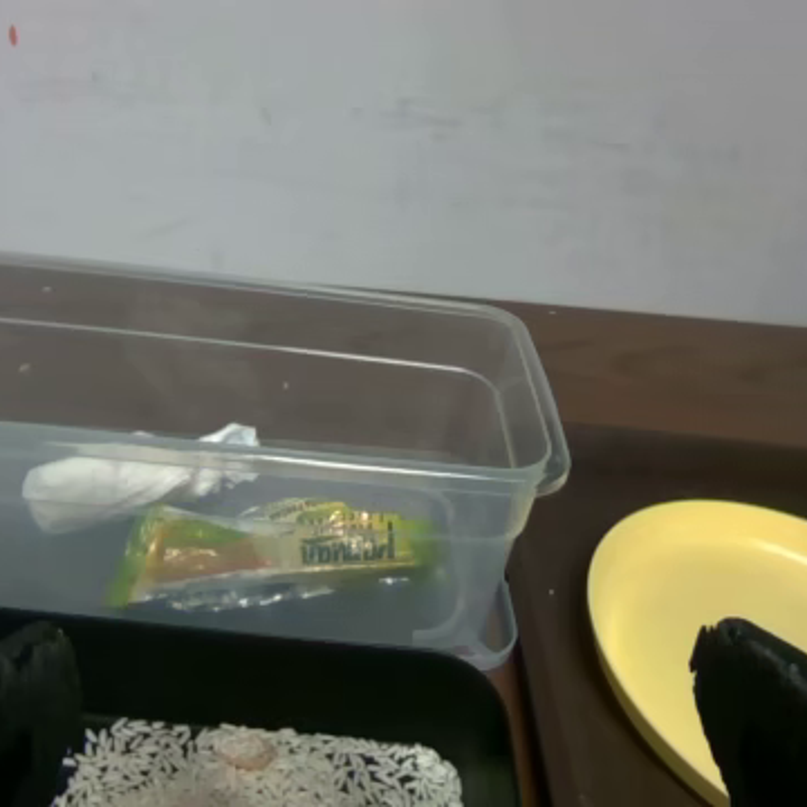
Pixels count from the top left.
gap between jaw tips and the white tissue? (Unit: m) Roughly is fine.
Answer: 0.19
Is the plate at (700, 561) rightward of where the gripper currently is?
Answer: Yes.
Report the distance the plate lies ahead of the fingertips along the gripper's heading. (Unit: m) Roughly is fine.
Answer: 0.22
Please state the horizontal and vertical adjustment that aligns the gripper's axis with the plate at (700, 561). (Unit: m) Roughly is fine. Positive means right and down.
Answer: [0.16, 0.16]
